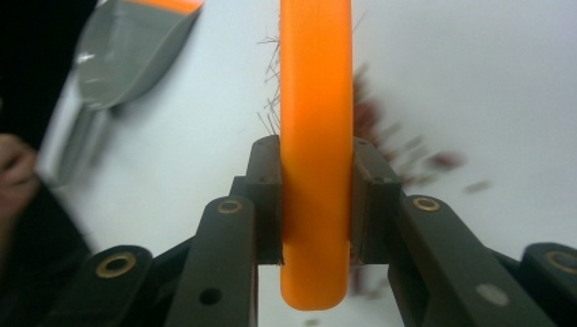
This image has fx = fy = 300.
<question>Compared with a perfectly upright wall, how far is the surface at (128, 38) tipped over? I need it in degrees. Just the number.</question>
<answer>88</answer>
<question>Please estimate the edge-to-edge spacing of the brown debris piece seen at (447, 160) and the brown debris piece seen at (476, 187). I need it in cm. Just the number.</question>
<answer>1.1</answer>
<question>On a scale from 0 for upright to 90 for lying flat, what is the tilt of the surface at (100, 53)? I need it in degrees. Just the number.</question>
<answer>45</answer>
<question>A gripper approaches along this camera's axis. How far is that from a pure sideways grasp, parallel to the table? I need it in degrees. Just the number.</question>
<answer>56</answer>
